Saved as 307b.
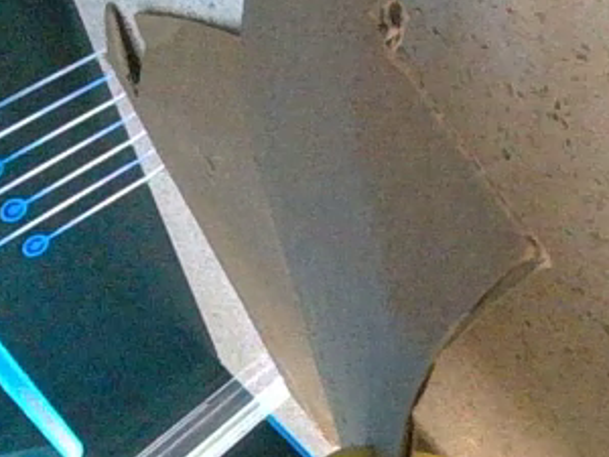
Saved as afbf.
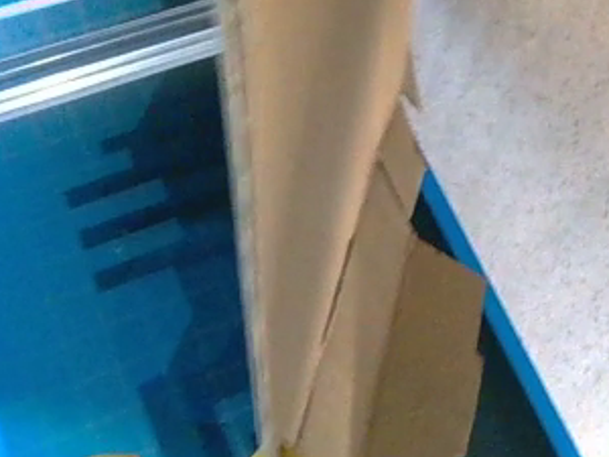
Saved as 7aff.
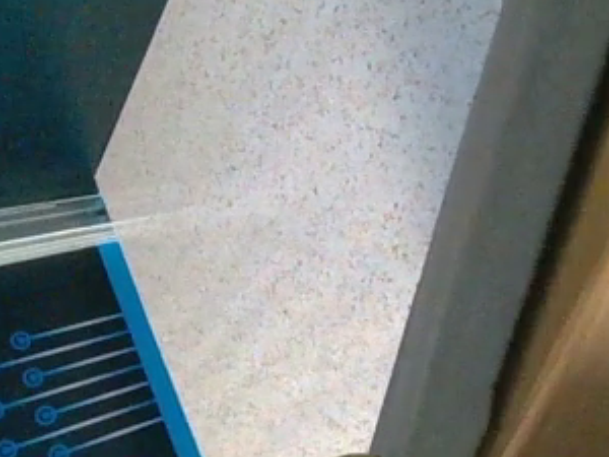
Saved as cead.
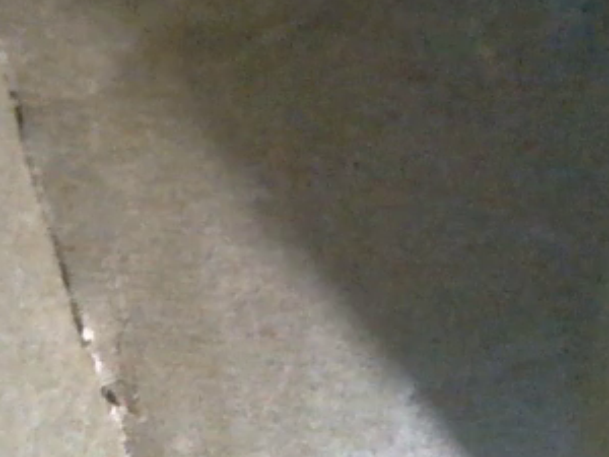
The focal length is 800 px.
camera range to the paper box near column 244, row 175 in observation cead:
0.056 m.
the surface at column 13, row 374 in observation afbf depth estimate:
0.687 m.
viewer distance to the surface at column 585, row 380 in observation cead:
0.068 m.
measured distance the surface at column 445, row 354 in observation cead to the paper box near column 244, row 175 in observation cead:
0.024 m.
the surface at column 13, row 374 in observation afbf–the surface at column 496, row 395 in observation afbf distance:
0.409 m.
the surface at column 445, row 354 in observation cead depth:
0.067 m.
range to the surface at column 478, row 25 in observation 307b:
0.200 m.
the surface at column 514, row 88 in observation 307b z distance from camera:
0.203 m.
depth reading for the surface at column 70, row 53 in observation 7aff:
0.608 m.
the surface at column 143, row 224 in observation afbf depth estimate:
0.739 m.
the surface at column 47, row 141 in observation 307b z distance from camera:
0.501 m.
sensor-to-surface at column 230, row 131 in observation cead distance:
0.054 m.
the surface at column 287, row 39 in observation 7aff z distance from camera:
0.475 m.
